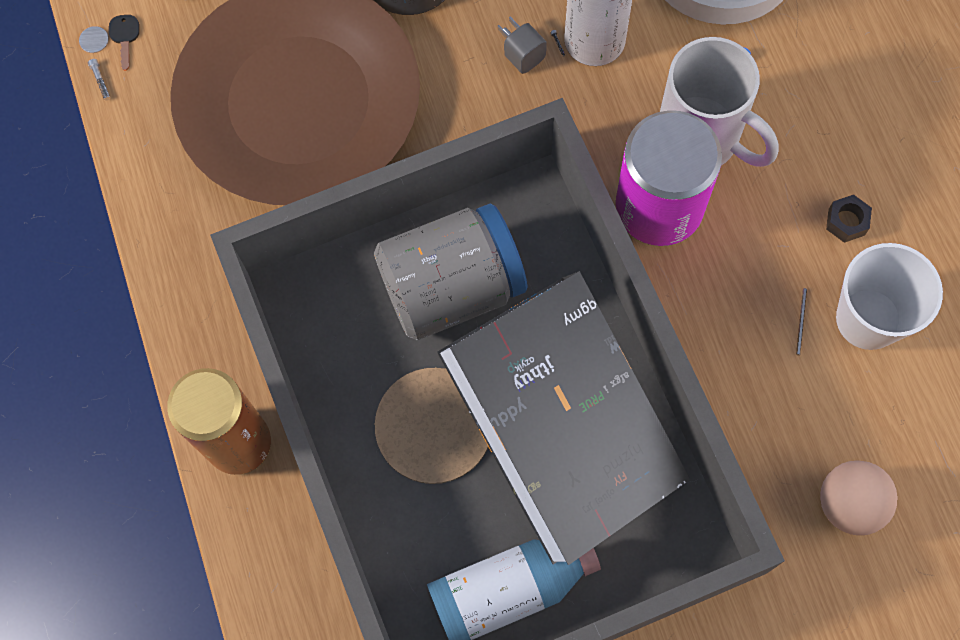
**Question:** Who's closer to the camera, the spot at pixel 766,20 or the bottle at 505,589?
**Answer:** The bottle at 505,589

**Question:** Give me the depth of the coin at 93,39.
**Answer:** 121.7 centimeters

**Question:** How far from the coin at 93,39 is the bottle at 505,589?
**Answer:** 60.5 centimeters

**Question:** The coaster at 428,428 — depth?
**Answer:** 110.2 centimeters

**Question:** Okay, how far behind the spot at pixel 486,430 does the spot at pixel 454,26 sit?
**Answer:** 20.7 centimeters

**Question:** What's the depth to the spot at pixel 656,141?
**Answer:** 105.9 centimeters

**Question:** If I'm looking through this camera, how far away is the mug at 719,91?
**Answer:** 116.6 centimeters

